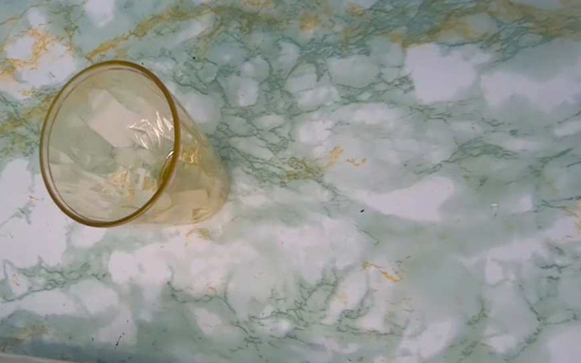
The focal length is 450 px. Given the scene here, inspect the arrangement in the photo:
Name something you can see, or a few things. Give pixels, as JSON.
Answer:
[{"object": "lone amber glass", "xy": [126, 149]}]

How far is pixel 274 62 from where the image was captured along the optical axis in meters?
0.37

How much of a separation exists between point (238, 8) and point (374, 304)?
24.3cm

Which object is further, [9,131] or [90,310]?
[9,131]

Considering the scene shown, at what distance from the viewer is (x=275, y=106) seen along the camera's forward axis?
36.0 centimetres

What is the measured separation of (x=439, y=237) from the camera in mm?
330

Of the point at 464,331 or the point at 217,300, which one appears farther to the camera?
the point at 217,300

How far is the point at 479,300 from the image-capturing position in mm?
321

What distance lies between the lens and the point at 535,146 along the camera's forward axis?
1.090 feet

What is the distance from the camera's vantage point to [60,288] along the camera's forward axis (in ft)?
1.19

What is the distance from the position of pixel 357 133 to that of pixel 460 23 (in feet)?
0.32

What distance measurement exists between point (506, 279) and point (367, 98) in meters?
0.15

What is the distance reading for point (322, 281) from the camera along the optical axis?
335mm

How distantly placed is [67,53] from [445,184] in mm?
338

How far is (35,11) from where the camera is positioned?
1.336 feet

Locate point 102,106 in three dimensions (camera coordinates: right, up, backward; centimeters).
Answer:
(-10.9, 4.1, -24.7)

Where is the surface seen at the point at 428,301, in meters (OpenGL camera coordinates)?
(0.091, -0.078, -0.324)

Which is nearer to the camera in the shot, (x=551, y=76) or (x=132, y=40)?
(x=551, y=76)
